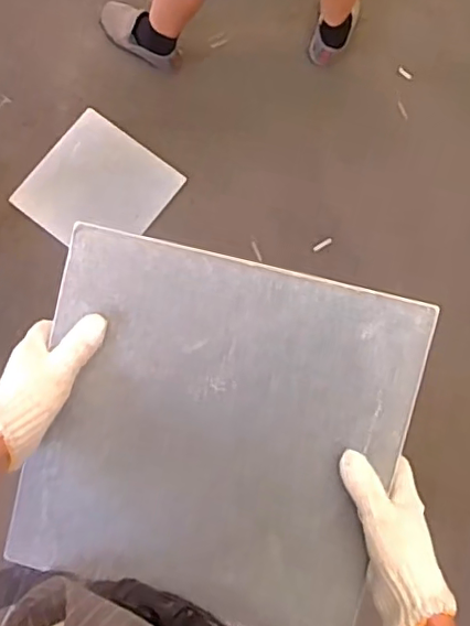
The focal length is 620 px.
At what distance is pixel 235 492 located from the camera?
0.526 meters

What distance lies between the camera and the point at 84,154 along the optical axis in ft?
4.665

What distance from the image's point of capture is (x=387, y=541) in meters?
0.484

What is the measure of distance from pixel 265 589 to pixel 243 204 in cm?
103.8

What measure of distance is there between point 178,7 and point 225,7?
0.663 feet

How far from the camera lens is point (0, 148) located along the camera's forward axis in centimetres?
146.5

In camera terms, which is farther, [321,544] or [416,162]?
[416,162]

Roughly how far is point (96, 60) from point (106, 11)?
12.5 centimetres

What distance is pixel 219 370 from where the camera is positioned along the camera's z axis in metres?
0.515

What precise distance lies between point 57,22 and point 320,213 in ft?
2.715

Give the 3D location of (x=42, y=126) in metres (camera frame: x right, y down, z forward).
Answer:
(-0.478, -0.465, 1.477)

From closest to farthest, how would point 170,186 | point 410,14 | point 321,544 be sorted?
1. point 321,544
2. point 170,186
3. point 410,14

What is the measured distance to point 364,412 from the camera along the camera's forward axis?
0.510 m

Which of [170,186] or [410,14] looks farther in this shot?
[410,14]

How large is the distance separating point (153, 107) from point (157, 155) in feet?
0.466

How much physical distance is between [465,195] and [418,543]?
1225 mm

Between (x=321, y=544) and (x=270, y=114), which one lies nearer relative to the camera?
(x=321, y=544)

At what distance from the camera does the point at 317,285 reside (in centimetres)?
50.1

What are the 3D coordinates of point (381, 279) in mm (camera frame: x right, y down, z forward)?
(357, -86, 1539)

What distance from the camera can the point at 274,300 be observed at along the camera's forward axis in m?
0.503

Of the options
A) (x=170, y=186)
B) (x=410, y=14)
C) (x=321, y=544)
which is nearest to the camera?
(x=321, y=544)

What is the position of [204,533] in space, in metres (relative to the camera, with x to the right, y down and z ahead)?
(-0.026, 0.183, 0.528)

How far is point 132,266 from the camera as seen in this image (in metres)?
0.503
